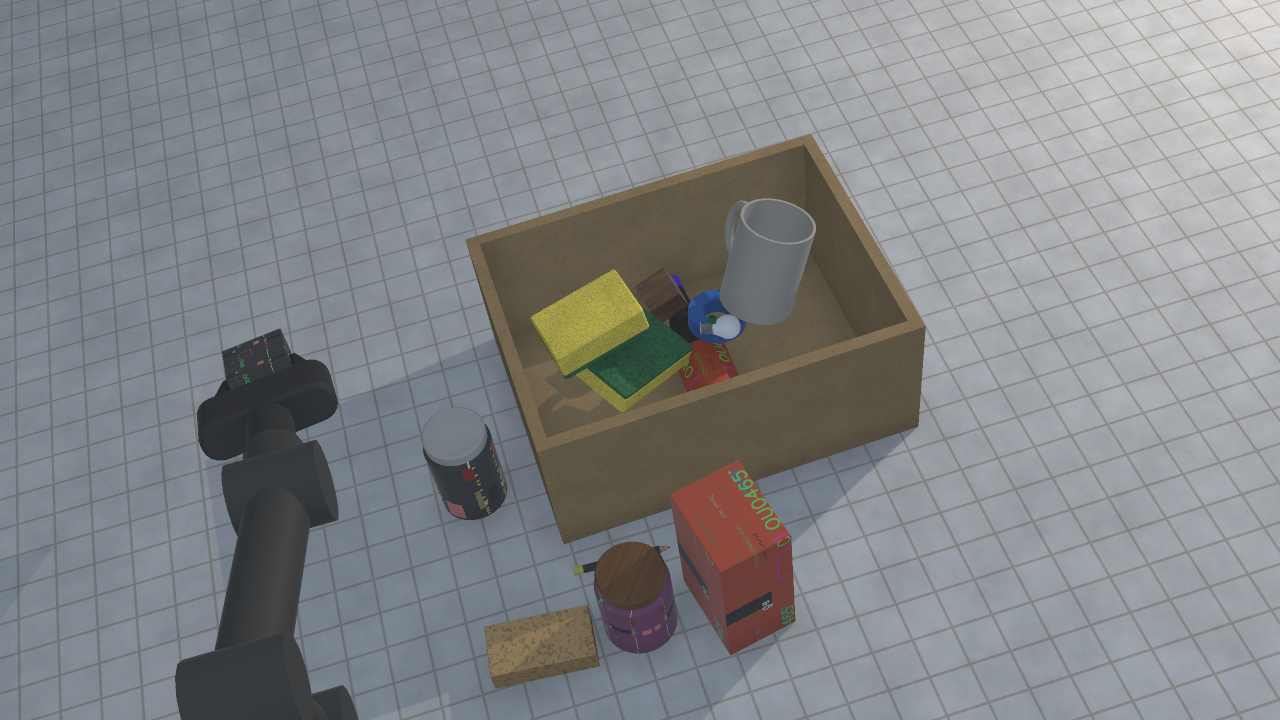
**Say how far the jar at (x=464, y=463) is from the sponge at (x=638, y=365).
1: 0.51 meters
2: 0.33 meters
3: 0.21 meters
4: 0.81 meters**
3

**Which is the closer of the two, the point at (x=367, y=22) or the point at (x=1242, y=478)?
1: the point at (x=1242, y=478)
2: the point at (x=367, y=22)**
1

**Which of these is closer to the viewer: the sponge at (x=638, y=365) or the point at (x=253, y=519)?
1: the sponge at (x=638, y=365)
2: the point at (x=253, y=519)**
2

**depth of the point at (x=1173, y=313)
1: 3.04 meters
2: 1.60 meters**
2

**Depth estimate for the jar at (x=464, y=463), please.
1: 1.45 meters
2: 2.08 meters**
1

